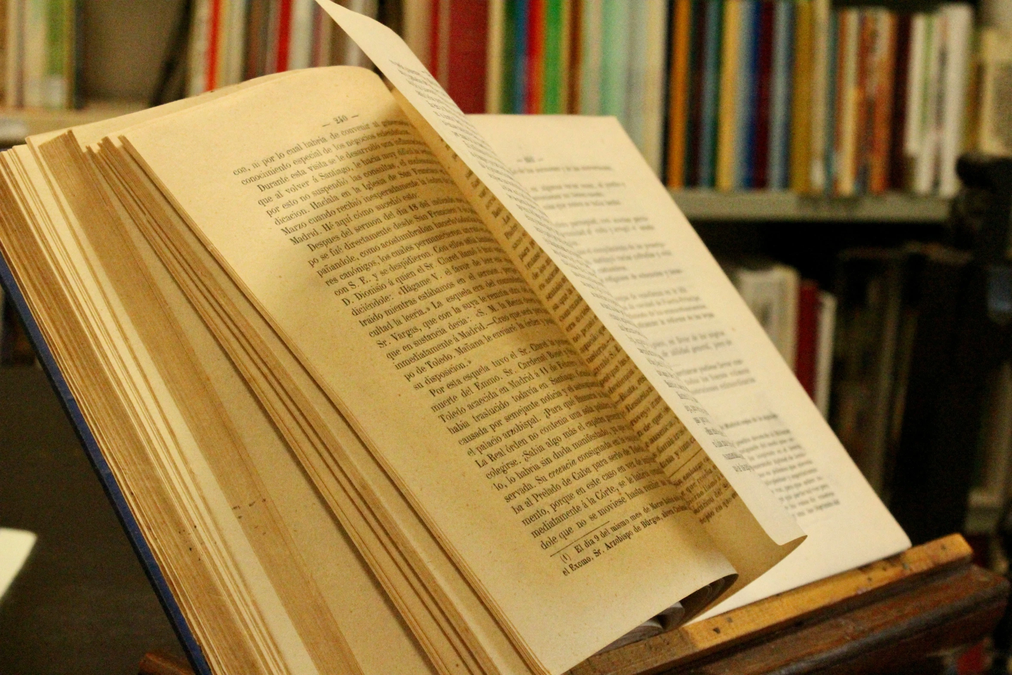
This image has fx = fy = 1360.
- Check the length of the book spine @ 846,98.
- 22 cm
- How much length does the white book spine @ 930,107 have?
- 21 cm
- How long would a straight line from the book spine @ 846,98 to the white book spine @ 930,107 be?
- 11 cm
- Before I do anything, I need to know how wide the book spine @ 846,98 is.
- 2 cm
